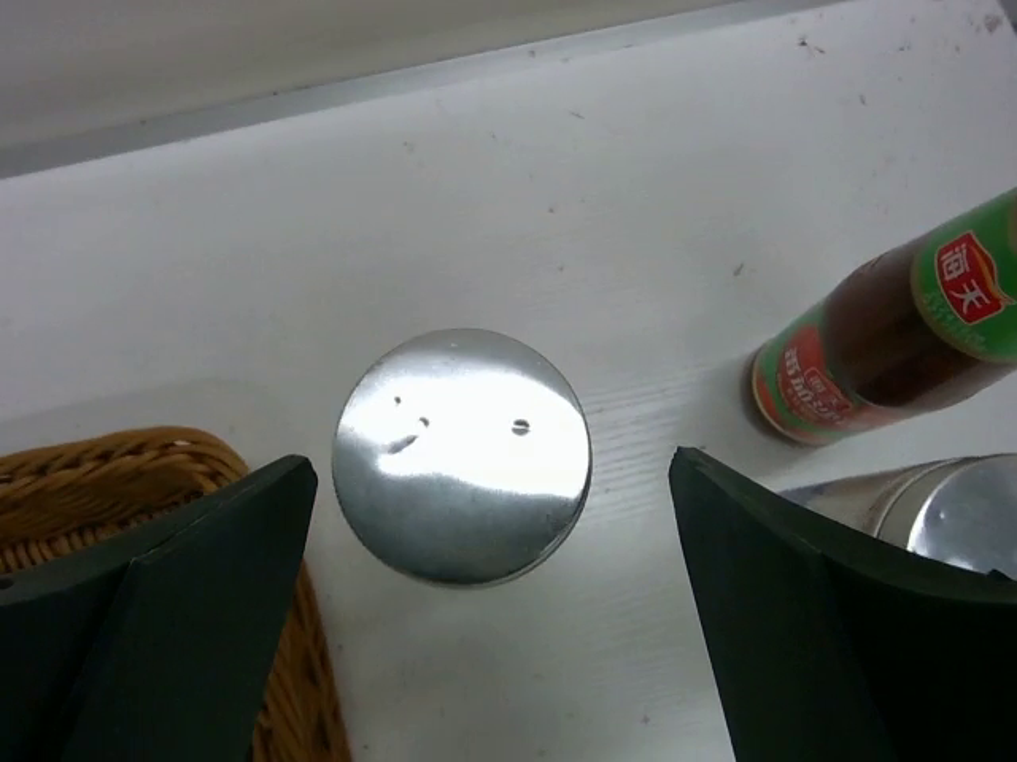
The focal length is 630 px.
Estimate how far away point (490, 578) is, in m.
0.133
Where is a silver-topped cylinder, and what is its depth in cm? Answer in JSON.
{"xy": [461, 456], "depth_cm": 13.8}
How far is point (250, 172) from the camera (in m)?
0.327
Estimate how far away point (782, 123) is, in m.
0.326
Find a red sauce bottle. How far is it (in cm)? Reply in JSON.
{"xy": [890, 326], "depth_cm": 18.0}
